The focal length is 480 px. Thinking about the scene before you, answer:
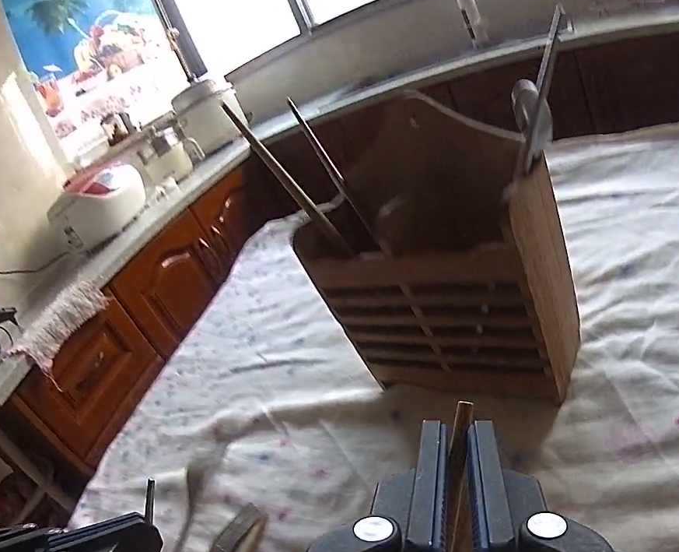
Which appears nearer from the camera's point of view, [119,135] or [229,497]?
[229,497]

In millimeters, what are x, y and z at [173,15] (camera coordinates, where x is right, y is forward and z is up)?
(-944, 2159, 1350)

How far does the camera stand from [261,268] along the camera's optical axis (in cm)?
66.9

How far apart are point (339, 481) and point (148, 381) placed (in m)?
0.999

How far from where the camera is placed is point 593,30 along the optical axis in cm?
99.7

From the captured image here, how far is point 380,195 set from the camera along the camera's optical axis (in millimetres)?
310

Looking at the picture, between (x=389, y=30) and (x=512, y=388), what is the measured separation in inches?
70.26

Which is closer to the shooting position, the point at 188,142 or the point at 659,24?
the point at 659,24

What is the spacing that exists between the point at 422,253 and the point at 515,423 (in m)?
0.119

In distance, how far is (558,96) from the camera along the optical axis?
3.575 ft

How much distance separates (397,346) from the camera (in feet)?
1.015

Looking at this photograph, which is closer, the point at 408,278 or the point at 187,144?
the point at 408,278

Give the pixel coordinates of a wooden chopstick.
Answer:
(461, 427)

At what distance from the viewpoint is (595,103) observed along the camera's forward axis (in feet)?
3.459

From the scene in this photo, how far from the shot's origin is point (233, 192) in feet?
4.958

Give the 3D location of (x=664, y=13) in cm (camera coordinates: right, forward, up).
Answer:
(82.6, 94.1, 75.3)

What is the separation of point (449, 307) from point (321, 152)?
0.147 meters

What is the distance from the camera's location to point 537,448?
0.242m
